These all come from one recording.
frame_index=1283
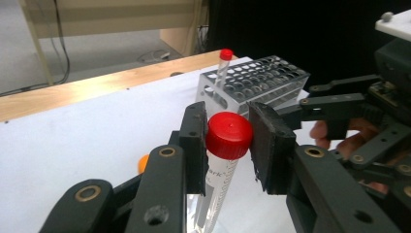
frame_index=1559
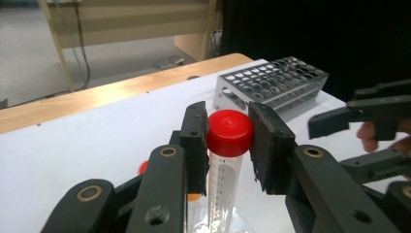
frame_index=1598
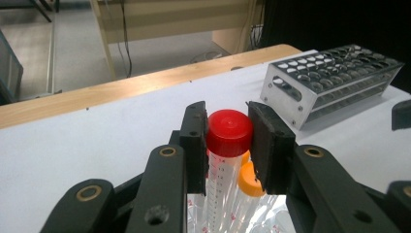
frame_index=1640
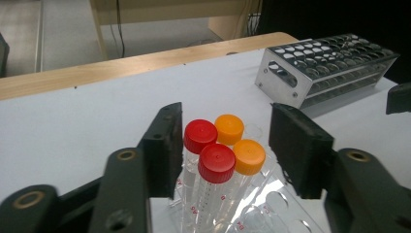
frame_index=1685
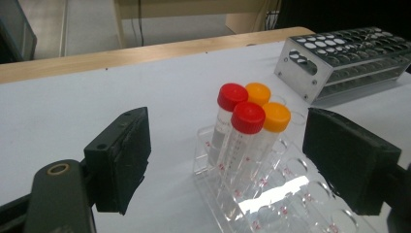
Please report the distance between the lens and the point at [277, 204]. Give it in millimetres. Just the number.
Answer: 153
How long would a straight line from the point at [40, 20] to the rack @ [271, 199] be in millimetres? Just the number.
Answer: 2700
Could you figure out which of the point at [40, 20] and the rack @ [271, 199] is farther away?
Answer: point at [40, 20]
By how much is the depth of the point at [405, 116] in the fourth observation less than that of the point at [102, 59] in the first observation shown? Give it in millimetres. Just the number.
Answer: 1476
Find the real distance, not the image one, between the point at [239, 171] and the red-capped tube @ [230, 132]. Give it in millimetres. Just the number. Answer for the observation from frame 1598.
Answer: 30
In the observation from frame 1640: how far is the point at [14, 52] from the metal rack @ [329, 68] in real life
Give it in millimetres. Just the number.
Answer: 2156
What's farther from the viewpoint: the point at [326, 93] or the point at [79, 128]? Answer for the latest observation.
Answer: point at [326, 93]
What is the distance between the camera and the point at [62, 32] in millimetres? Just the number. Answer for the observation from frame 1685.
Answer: 1900
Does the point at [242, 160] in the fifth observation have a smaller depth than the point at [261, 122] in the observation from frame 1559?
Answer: No
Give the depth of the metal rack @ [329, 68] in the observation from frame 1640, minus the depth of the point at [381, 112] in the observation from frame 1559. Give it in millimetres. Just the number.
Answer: 133
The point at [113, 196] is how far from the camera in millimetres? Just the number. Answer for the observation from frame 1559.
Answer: 60
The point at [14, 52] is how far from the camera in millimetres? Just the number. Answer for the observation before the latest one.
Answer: 1623
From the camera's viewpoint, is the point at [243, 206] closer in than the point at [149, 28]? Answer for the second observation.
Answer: Yes
